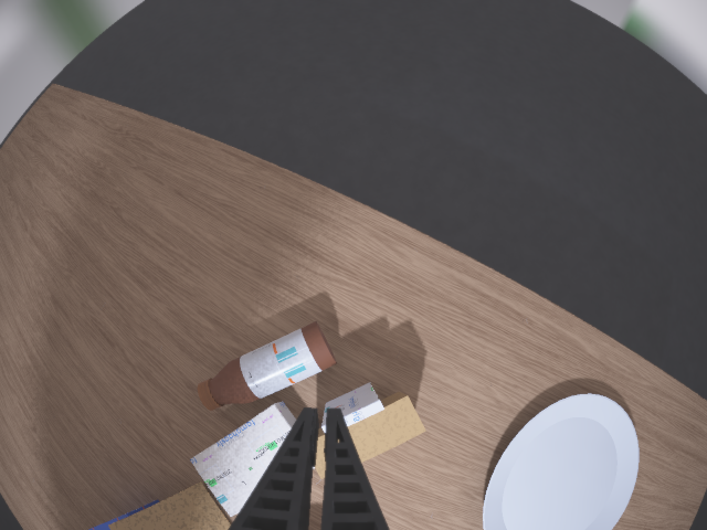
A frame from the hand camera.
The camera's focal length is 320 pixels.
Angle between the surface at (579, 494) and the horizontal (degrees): 0 deg
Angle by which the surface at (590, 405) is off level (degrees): 30 deg
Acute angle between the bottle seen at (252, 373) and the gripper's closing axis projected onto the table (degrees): 26 deg
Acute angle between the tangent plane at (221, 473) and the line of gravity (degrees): 90 deg
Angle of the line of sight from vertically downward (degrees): 20 deg
